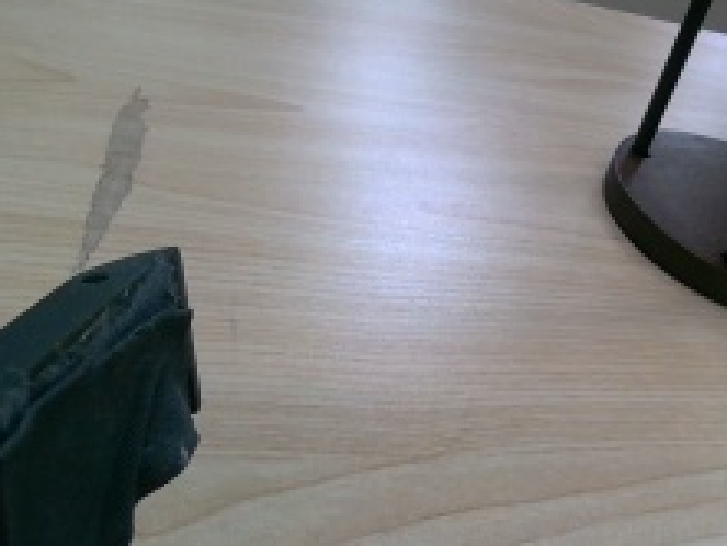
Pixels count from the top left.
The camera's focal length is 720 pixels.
- Is it the pale scuff at pixel <113, 172> or the point at <202, 541> that's closer to the camera?
- The point at <202, 541>.
- Judge whether the point at <570, 268> lies more than 300 millimetres away from the camera. Reply YES or NO.
- NO.
- Which sits in front relative to the camera, the point at <389, 261> or the point at <600, 218>?
- The point at <389, 261>.
- Distance of the point at <600, 218> relative to the pale scuff at pixel <113, 172>?
- 154 millimetres.
- What's the range from the camera to the point at <8, 129>?
- 217 millimetres.
